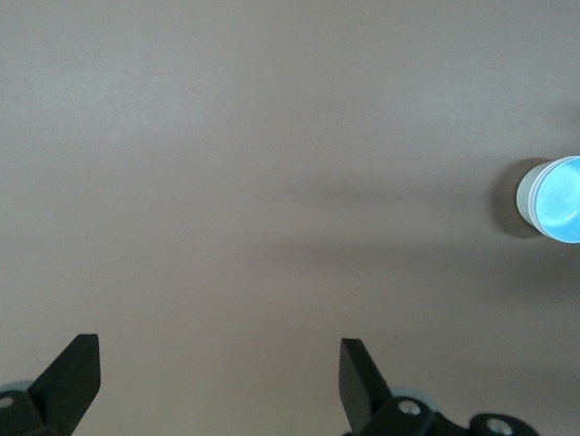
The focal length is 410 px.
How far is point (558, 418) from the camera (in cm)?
66.0
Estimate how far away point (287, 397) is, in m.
0.66
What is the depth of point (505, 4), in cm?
56.2
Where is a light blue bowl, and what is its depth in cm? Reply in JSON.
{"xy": [548, 192], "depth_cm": 57.6}
